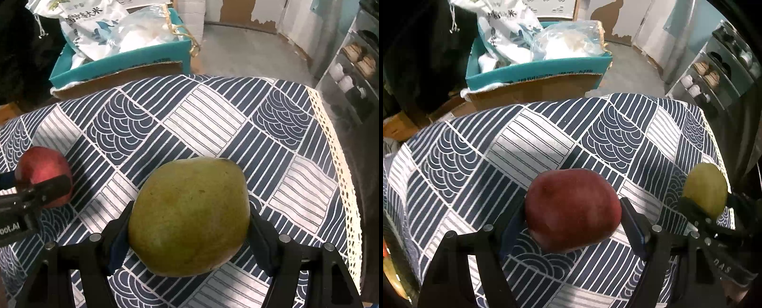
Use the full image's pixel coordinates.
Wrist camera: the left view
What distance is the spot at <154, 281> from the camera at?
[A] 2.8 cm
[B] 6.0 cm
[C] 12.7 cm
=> C
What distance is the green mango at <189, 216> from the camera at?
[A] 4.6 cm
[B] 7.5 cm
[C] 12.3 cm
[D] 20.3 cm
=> B
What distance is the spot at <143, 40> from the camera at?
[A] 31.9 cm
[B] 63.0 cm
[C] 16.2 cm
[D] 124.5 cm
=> A
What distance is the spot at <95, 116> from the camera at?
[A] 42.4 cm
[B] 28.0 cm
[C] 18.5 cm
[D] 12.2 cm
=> C
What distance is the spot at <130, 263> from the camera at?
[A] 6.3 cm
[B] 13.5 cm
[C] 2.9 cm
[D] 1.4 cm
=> B
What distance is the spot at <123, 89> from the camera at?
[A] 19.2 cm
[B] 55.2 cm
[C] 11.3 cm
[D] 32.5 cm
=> A
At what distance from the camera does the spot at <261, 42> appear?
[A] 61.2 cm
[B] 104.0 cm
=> B
